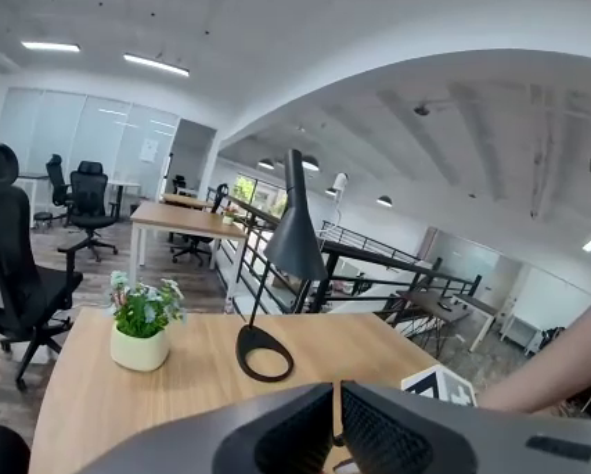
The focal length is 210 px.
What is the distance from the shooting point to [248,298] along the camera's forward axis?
2.067 metres

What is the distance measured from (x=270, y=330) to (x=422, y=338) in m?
2.842

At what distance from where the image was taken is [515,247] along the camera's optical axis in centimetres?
360.6

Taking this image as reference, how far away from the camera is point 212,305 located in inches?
77.92

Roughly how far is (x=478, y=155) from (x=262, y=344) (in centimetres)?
495.6

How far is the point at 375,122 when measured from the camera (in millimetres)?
4144

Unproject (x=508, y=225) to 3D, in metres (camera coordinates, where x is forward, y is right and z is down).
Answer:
(3.816, 5.483, -0.584)

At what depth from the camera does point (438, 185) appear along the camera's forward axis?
5.382m

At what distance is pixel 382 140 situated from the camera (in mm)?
4719

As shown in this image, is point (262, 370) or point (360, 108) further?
point (360, 108)

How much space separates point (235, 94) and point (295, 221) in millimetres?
5294

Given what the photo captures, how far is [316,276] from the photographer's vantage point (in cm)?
40.7

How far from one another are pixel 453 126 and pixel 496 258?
13.484ft

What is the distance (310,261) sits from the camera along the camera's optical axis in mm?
417

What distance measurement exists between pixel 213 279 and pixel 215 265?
0.364 metres

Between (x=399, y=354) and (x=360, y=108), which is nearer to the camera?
(x=399, y=354)

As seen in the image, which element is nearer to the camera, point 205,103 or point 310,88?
point 310,88

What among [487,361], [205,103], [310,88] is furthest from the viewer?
[205,103]

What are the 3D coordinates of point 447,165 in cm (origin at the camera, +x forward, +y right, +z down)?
(425.8, 360.3, -191.2)

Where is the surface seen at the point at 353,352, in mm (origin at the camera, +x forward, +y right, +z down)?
(615, 190, 391)

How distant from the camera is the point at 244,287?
7.473ft

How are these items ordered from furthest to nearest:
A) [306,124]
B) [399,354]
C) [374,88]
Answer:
[306,124] → [374,88] → [399,354]

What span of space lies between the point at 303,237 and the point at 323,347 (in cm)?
40.3
